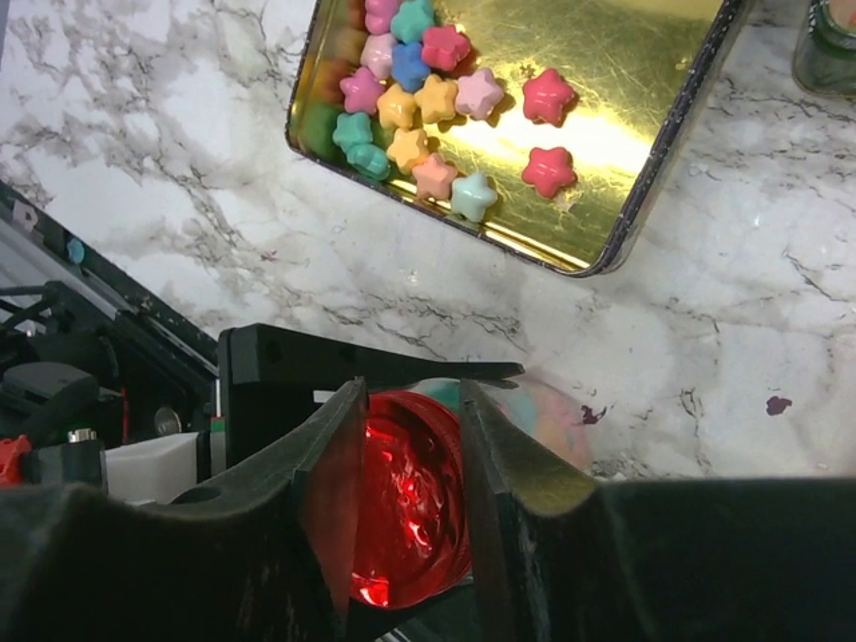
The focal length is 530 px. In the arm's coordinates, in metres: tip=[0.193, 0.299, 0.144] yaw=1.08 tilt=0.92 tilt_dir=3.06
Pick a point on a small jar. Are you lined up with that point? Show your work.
Small jar: at (824, 59)
Where the gripper would land if lowered straight down: (541, 351)
Error right in the image ≈ 0.109 m
Error up in the image ≈ 0.106 m
Image right, in the arm's axes = (cos(yaw), sin(yaw)) = (cos(1.08), sin(1.08)) = (0.471, 0.882)
Image up, in the arm's axes = (-sin(yaw), cos(yaw)) = (-0.882, 0.471)
Move = error right × image right + error up × image up = 0.109 × (0.471, 0.882) + 0.106 × (-0.882, 0.471) = (-0.042, 0.146) m
Goal = tip + move = (0.193, 0.299) + (-0.042, 0.146) = (0.151, 0.445) m
Distance to move = √((-0.042)² + 0.146²) = 0.152 m
Lined up (within 0.02 m)? 0.152 ≥ 0.02, so no
